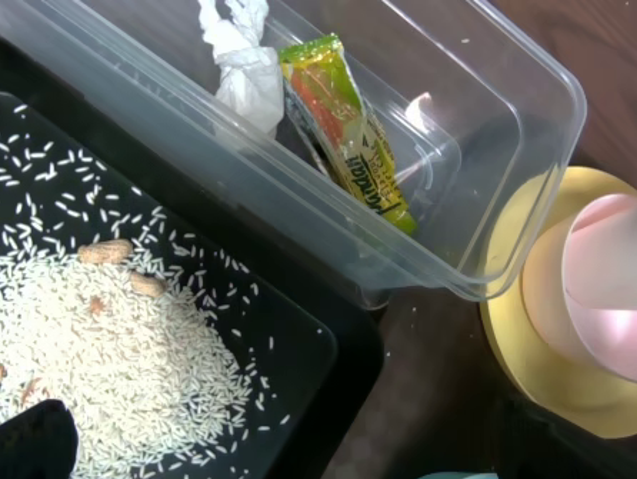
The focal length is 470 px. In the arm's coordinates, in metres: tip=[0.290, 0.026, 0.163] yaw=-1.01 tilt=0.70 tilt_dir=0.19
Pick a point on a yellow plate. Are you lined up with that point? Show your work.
Yellow plate: pixel (614, 406)
Spot straight below the gripper: (185, 374)
Offset right in the image ≈ 0.288 m
Offset up in the image ≈ -0.023 m
Image right, in the arm's axes = (cos(yaw), sin(yaw)) = (cos(-1.01), sin(-1.01)) = (0.532, -0.847)
Image up, in the arm's axes = (-sin(yaw), cos(yaw)) = (0.847, 0.532)
Move = offset right × image right + offset up × image up = 0.288 × (0.532, -0.847) + (-0.023) × (0.847, 0.532) = (0.134, -0.256) m
Target = tip + move = (0.290, 0.026) + (0.134, -0.256) = (0.424, -0.230) m
Distance to move = √(0.134² + (-0.256)²) = 0.289 m
Lined up (within 0.02 m)? 0.289 ≥ 0.02, so no
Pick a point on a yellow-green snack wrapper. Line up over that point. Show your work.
Yellow-green snack wrapper: pixel (329, 113)
Spot straight below the gripper: (185, 374)
Offset right in the image ≈ 0.075 m
Offset up in the image ≈ 0.153 m
Image right, in the arm's axes = (cos(yaw), sin(yaw)) = (cos(-1.01), sin(-1.01)) = (0.532, -0.847)
Image up, in the arm's axes = (-sin(yaw), cos(yaw)) = (0.847, 0.532)
Move = offset right × image right + offset up × image up = 0.075 × (0.532, -0.847) + 0.153 × (0.847, 0.532) = (0.169, 0.018) m
Target = tip + move = (0.290, 0.026) + (0.169, 0.018) = (0.459, 0.044) m
Distance to move = √(0.169² + 0.018²) = 0.170 m
Already lined up (within 0.02 m)? 0.170 ≥ 0.02, so no
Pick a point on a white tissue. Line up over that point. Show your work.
White tissue: pixel (250, 92)
Spot straight below the gripper: (185, 374)
Offset right in the image ≈ 0.024 m
Offset up in the image ≈ 0.153 m
Image right, in the arm's axes = (cos(yaw), sin(yaw)) = (cos(-1.01), sin(-1.01)) = (0.532, -0.847)
Image up, in the arm's axes = (-sin(yaw), cos(yaw)) = (0.847, 0.532)
Move = offset right × image right + offset up × image up = 0.024 × (0.532, -0.847) + 0.153 × (0.847, 0.532) = (0.142, 0.061) m
Target = tip + move = (0.290, 0.026) + (0.142, 0.061) = (0.432, 0.087) m
Distance to move = √(0.142² + 0.061²) = 0.155 m
Already lined up (within 0.02 m)? 0.155 ≥ 0.02, so no
